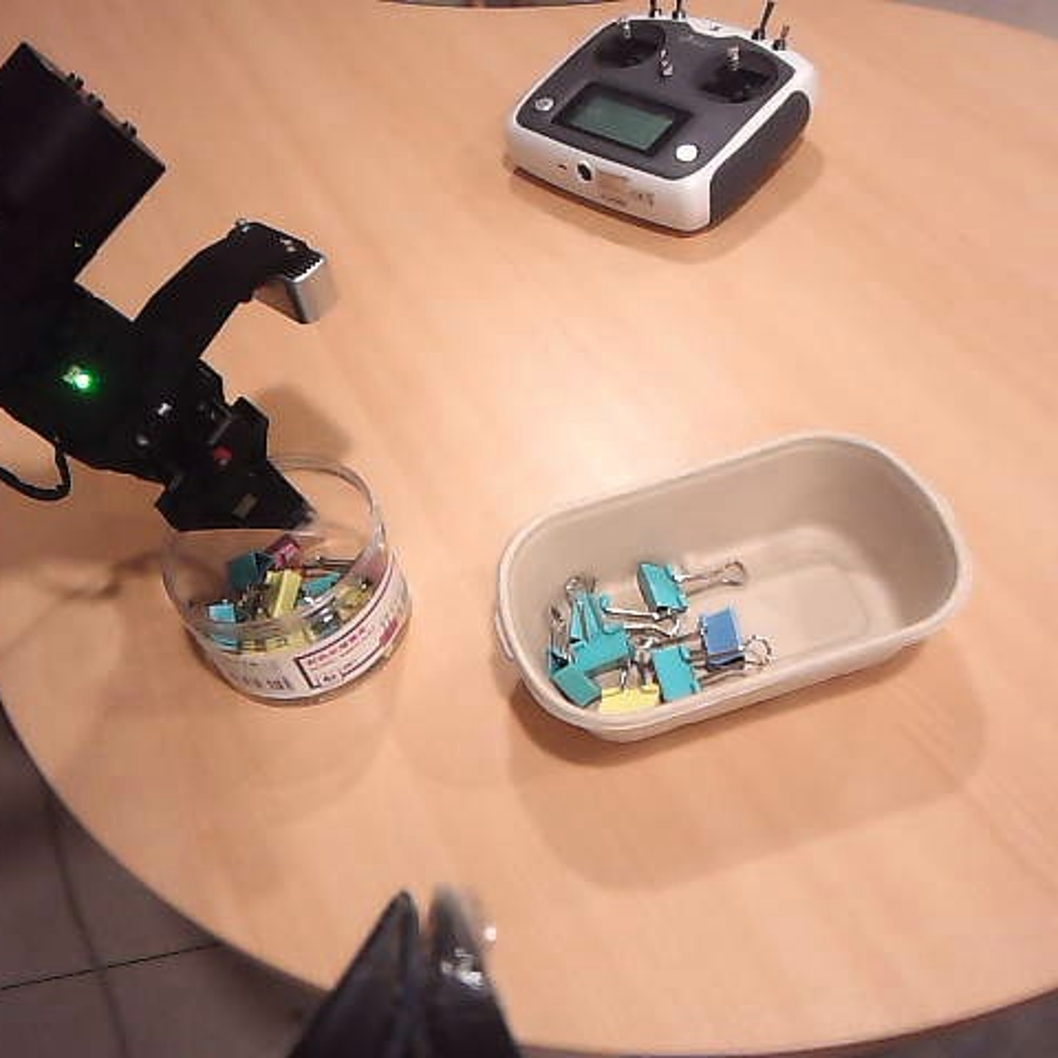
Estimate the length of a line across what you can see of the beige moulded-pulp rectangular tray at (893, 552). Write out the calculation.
Real size ≈ 19.1 cm
Edges: (507, 655), (948, 516)
Size in pixels = √((948 - 507)² + (655 - 516)²) = 462 px
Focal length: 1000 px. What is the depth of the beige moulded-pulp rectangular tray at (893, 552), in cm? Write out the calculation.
Depth = focal length × real size / size in pixels = 1000 × 19.1 / 462 = 41.3 cm
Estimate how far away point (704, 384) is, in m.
0.555
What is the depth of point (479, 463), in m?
0.543
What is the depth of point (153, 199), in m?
0.761
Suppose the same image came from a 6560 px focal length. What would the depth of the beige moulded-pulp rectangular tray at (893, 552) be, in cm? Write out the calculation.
Depth = focal length × real size / size in pixels = 6560 × 19.1 / 462 = 271.2 cm
